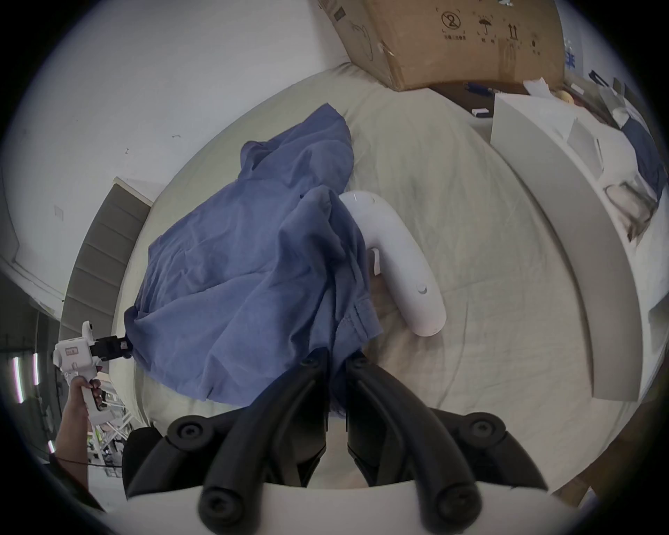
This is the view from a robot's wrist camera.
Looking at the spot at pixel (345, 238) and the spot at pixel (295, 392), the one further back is the spot at pixel (345, 238).
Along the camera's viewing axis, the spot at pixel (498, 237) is 12.7cm out.
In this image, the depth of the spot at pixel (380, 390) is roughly 6.6cm.
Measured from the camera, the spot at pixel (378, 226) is 13.9cm away.
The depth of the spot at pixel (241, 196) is 26.8cm.
